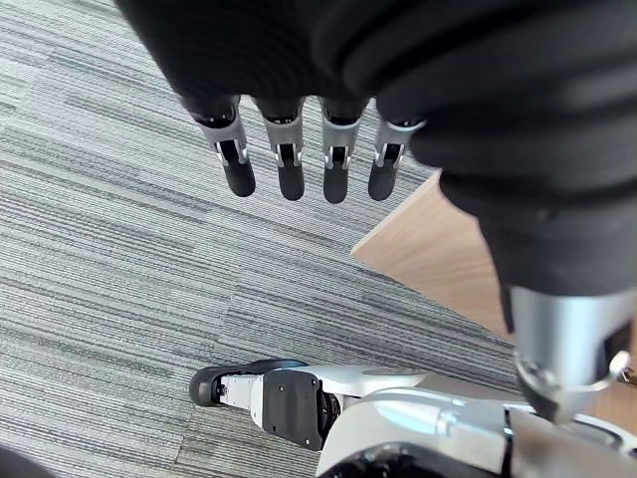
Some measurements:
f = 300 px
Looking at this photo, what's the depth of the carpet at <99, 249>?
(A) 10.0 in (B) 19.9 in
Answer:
B
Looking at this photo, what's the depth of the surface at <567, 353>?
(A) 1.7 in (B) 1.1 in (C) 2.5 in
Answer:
C
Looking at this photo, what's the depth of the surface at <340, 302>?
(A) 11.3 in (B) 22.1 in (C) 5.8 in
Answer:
B
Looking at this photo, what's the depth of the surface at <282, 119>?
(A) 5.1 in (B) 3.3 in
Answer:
A
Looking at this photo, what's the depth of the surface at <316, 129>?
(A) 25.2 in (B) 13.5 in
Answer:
A
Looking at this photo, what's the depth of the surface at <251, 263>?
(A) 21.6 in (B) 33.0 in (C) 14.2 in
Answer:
A
